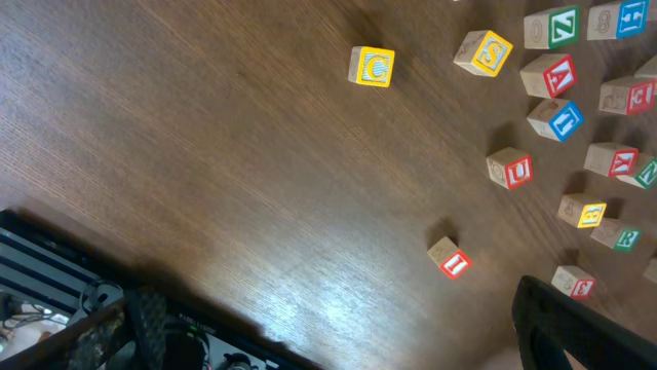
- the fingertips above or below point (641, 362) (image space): above
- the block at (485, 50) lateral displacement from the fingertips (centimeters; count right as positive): 13.7
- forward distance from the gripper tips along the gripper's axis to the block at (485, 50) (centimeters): 24.3
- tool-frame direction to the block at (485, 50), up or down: up
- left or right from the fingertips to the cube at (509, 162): right
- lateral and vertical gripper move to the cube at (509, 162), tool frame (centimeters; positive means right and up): 18.5, -5.6
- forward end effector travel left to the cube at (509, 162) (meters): 0.246
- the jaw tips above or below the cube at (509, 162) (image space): below
